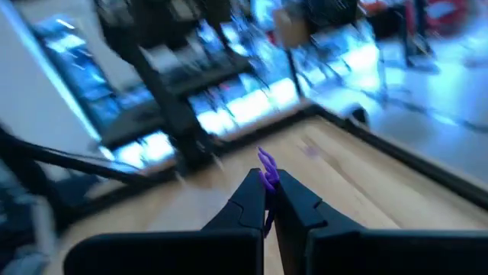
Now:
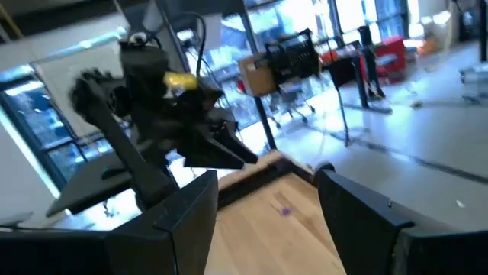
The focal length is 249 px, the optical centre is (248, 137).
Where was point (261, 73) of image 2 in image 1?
[294, 22]
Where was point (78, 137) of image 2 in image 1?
[115, 89]
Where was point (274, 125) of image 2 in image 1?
[305, 83]
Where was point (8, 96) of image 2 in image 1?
[52, 48]
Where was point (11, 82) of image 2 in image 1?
[50, 35]
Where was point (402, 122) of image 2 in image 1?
[449, 82]
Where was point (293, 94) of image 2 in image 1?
[327, 47]
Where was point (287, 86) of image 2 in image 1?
[321, 38]
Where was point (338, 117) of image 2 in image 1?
[377, 76]
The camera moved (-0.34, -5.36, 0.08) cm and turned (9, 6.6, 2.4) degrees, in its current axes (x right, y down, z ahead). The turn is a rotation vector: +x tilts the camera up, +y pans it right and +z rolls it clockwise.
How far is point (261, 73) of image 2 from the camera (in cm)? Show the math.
Match in image 1: (294, 22)
Lens distortion: small
Corrected for the turn = (294, 22) rotated by (-9, -6.6, -2.4) degrees = (259, 67)
Parallax in y = 67 − 73 = -6 px, too small to triangulate
Estimated depth ≈ 226.9 cm
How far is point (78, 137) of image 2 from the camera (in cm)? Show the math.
Match in image 1: (115, 89)
Lens distortion: small
Corrected for the turn = (115, 89) rotated by (-9, -6.6, -2.4) degrees = (77, 133)
Parallax in y = 133 − 137 = -4 px, too small to triangulate
Estimated depth ≈ 269.0 cm
